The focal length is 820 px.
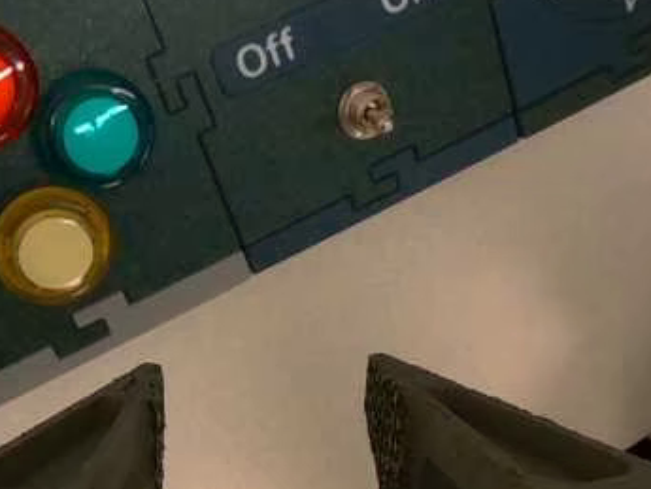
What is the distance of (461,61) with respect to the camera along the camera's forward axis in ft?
0.854

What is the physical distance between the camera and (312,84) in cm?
24.0

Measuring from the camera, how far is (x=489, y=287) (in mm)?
397

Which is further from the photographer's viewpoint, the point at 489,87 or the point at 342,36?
the point at 489,87

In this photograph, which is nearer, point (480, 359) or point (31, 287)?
point (31, 287)

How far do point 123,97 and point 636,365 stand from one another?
0.343 meters

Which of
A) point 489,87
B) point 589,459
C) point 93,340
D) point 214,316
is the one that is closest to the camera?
point 589,459

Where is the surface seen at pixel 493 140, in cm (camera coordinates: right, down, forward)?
(5.3, -3.4, 27.4)

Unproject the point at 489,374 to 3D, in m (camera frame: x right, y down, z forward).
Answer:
(0.078, 0.064, 0.413)

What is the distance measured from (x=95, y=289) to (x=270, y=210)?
0.186 feet

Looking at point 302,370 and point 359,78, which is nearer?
point 359,78

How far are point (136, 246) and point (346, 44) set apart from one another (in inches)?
3.33

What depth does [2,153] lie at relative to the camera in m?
0.206

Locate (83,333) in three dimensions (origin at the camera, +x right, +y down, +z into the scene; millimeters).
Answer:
(-70, 26, 229)

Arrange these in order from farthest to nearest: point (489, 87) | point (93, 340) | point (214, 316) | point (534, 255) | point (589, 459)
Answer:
point (534, 255) → point (214, 316) → point (489, 87) → point (93, 340) → point (589, 459)

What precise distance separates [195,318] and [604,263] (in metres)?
0.211

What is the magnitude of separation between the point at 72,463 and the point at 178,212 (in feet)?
0.473

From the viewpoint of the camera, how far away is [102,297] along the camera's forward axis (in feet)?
0.751

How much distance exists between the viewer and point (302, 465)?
38.0cm

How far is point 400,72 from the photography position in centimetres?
25.2

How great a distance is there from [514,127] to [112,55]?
5.28 inches

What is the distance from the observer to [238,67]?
0.228 metres

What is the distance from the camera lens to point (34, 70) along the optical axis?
0.202m
